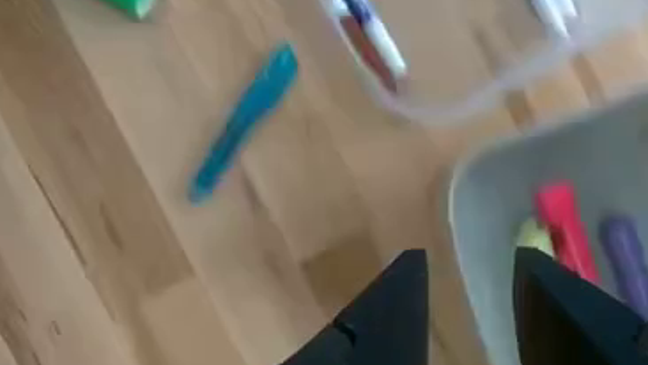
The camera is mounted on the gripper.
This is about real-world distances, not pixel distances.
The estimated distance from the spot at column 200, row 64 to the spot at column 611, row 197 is 0.221 m.
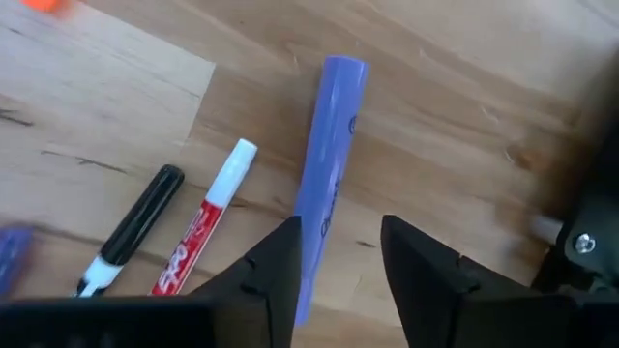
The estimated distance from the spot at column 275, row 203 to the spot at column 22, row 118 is 0.104 m.
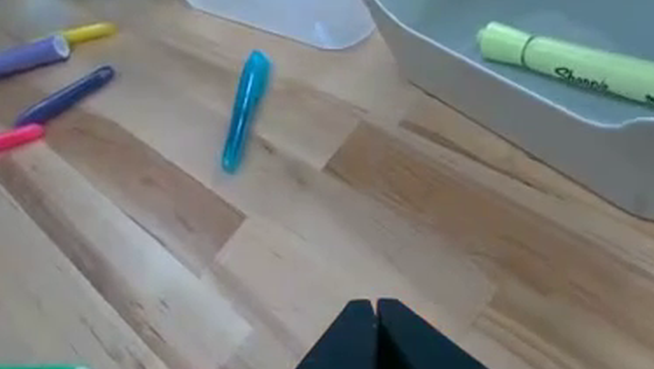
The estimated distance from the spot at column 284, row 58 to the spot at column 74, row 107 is 0.177 m.
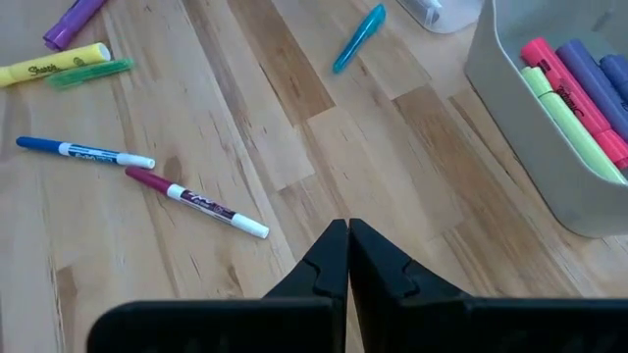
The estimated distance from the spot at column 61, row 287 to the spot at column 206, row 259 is 0.116 m.
